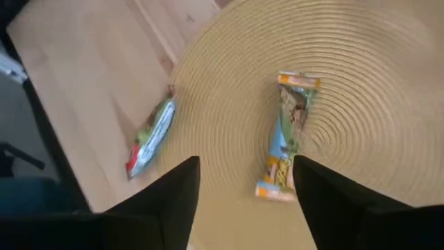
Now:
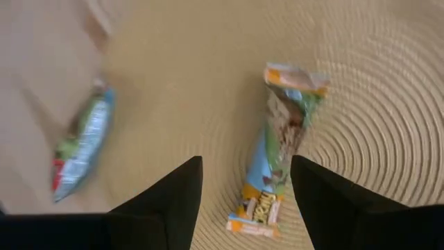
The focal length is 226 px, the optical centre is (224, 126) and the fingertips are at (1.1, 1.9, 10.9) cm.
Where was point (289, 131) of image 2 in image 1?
[296, 112]
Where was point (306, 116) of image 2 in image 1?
[308, 102]
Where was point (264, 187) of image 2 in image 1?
[282, 154]
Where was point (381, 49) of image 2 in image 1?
[355, 59]
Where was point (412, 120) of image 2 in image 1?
[384, 103]
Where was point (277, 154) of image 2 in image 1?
[289, 128]
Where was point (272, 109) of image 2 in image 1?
[284, 98]
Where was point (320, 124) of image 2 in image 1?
[318, 110]
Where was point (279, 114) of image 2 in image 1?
[289, 102]
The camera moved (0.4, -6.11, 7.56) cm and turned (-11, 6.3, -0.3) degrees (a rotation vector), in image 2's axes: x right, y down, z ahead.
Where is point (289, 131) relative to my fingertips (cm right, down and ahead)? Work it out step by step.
Same point in image 1: (296, 112)
Lens distortion: small
With the camera's turn undone = (296, 112) rotated by (11, -6.3, 0.3) degrees = (271, 69)
Shift in y = 69 − 131 = -62 px
Pixels from centre = 69 − 126 = -57 px
Depth = (focal length × move down − pixels from centre × move ahead) / shift = (226 × (-6.11) − (-57) × 7.56) / (-62) = (-1380.86 − (-430.92)) / (-62) = -949.94 / (-62) = 15.3 cm
Right of the camera = (x − centre x) × depth / focal length = (289 − 224) × 15.3 / 226 = 4.4 cm
Down from the camera = (y − centre y) × depth / focal length = (131 − 126) × 15.3 / 226 = 0.3 cm
Offset = (right, down, depth) − fingertips = (4.4, 0.3, 15.3) − (1.1, 1.9, 10.9) = (3.3, -1.6, 4.4) cm
If I closed now, would that point be between the fingertips? no
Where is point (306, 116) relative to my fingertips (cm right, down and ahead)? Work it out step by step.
Same point in image 1: (308, 102)
Lens distortion: small
With the camera's turn undone = (308, 102) rotated by (11, -6.3, 0.3) degrees = (284, 59)
Shift in y = 59 − 116 = -57 px
Pixels from centre = 59 − 126 = -67 px
Depth = (focal length × move down − pixels from centre × move ahead) / shift = (226 × (-6.11) − (-67) × 7.56) / (-57) = (-1380.86 − (-506.52)) / (-57) = -874.34 / (-57) = 15.3 cm
Right of the camera = (x − centre x) × depth / focal length = (306 − 224) × 15.3 / 226 = 5.6 cm
Down from the camera = (y − centre y) × depth / focal length = (116 − 126) × 15.3 / 226 = -0.7 cm
Offset = (right, down, depth) − fingertips = (5.6, -0.7, 15.3) − (1.1, 1.9, 10.9) = (4.5, -2.6, 4.4) cm
If I closed now, would that point be between the fingertips? no
